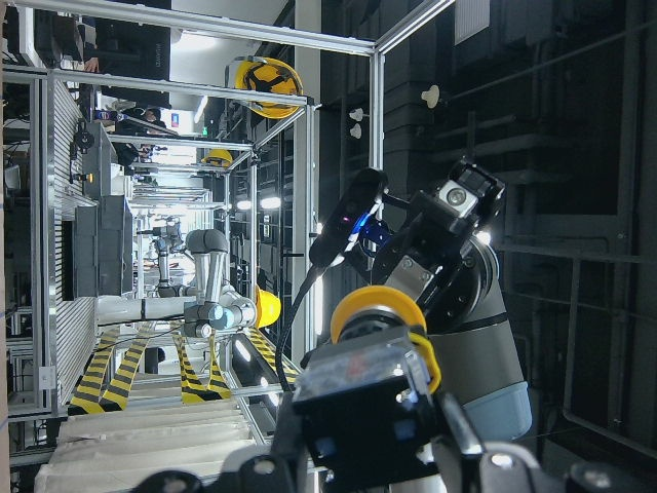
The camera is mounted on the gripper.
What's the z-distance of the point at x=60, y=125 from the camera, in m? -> Looks like 1.677 m.
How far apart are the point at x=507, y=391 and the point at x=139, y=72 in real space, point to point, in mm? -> The distance is about 2178 mm.
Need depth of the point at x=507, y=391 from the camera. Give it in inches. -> The camera is 16.6 in from the point at x=507, y=391.
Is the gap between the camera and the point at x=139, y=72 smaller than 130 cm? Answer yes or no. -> no
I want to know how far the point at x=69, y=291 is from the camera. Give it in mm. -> Maybe 1746 mm.
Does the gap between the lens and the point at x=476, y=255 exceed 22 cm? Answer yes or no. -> yes
